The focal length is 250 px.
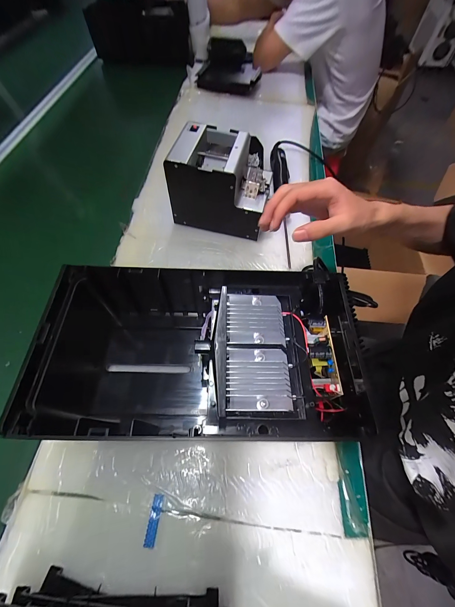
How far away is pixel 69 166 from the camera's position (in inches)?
45.47

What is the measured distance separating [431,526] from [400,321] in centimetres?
84.5

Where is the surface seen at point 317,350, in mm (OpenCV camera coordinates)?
(113, 59, 316)

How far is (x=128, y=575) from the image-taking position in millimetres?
273

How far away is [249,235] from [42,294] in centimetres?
89.6

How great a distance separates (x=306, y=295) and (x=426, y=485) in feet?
0.789

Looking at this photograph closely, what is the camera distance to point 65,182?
1.235 meters

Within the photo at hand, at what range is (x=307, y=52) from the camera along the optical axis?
2.699ft

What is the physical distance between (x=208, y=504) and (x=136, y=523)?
85mm

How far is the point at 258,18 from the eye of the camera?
3.331 feet

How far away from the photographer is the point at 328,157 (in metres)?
1.166

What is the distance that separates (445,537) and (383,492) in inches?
4.19

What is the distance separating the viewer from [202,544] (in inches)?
11.55

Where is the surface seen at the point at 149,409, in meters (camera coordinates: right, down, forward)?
(-0.109, 0.149, 0.355)

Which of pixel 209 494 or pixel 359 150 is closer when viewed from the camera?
pixel 209 494

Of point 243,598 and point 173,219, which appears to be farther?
point 173,219

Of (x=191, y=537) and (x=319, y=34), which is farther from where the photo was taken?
(x=319, y=34)

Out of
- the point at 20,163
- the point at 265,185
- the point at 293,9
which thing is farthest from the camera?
the point at 20,163

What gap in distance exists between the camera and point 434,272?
0.875 meters

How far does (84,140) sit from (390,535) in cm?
145.7

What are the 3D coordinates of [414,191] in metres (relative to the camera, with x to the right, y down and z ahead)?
(1.292, -0.770, 1.743)

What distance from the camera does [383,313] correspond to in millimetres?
949

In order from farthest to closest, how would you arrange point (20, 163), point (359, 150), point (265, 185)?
1. point (359, 150)
2. point (20, 163)
3. point (265, 185)
